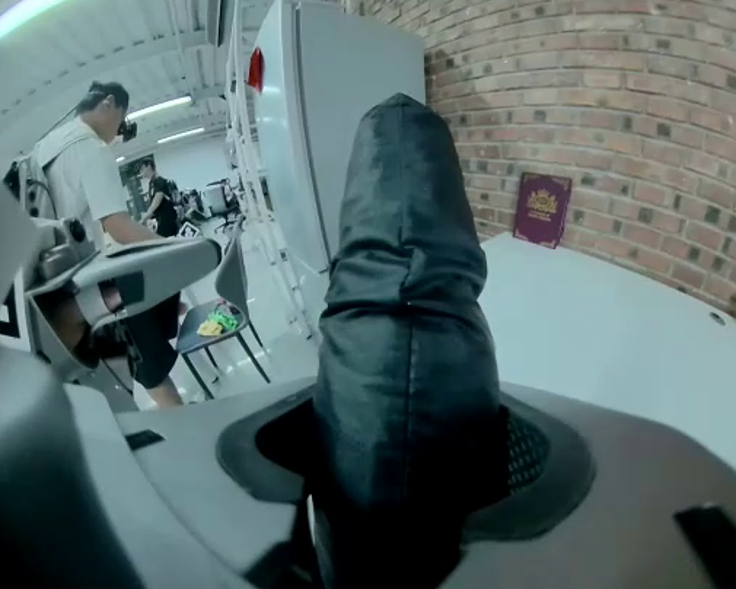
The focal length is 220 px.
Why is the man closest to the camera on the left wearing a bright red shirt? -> His shirt isn't red; it is white or a very light colour.
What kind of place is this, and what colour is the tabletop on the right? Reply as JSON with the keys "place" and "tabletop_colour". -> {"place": "indoor workspace", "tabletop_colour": "white"}
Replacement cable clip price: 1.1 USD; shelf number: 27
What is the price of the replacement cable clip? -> The replacement cable clip costs 1.1 USD.
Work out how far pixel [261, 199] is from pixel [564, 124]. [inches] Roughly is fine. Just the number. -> 50
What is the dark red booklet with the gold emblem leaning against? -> the brick wall
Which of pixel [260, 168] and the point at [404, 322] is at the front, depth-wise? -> point at [404, 322]
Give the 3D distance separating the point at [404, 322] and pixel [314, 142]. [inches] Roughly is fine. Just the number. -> 26
